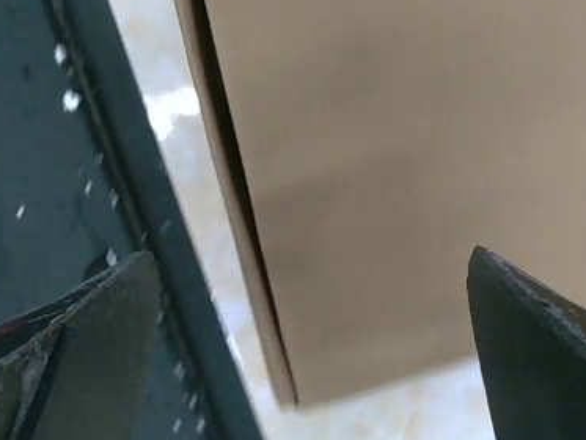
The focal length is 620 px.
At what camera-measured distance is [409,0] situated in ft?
0.577

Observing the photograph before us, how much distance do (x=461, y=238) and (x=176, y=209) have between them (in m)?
0.106

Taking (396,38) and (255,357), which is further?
(255,357)

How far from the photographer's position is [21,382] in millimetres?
83

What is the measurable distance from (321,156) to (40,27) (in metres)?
0.114

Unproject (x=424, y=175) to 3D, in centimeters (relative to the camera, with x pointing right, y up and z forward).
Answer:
(4.1, 1.4, 19.0)

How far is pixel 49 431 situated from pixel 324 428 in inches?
7.06

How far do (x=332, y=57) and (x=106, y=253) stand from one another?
0.374ft

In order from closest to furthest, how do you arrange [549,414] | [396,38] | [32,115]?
[549,414] → [396,38] → [32,115]

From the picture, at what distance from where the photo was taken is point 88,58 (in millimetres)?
223

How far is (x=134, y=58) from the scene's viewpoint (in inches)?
8.90

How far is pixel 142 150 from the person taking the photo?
0.231 m

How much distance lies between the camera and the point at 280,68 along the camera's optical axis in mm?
177

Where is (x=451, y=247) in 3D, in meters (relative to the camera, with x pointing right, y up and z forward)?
(0.052, -0.009, 0.198)

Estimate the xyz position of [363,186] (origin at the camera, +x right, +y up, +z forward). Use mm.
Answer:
(22, 11, 189)

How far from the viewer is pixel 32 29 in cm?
21.7

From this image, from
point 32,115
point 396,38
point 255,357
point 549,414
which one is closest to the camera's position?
point 549,414

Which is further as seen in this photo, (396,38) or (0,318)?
(0,318)

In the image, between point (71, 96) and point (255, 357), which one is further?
point (255, 357)

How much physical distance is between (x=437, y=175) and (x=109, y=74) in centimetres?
12.4

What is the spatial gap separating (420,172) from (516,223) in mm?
38

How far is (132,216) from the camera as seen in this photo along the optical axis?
0.765ft

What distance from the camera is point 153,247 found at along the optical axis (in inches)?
9.33
